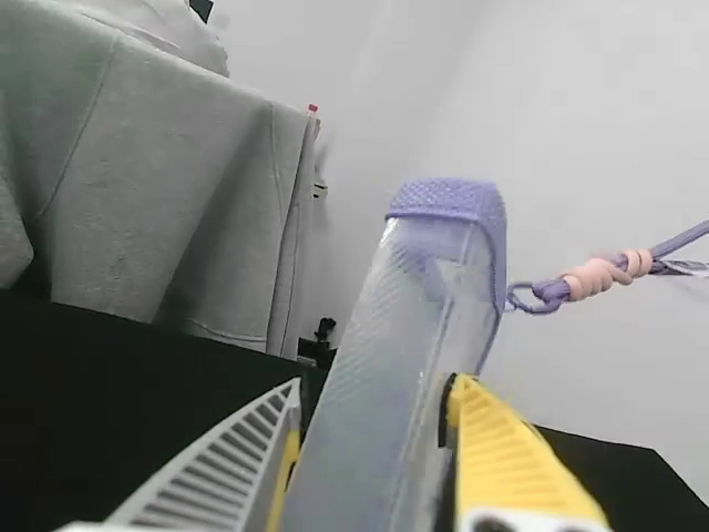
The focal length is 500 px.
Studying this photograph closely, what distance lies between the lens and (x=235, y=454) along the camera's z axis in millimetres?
93

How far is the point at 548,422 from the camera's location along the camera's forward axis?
3.532 feet

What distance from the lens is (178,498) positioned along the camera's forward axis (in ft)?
0.259

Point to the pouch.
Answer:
(410, 378)

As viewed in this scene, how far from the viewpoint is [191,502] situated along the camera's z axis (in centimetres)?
7.9
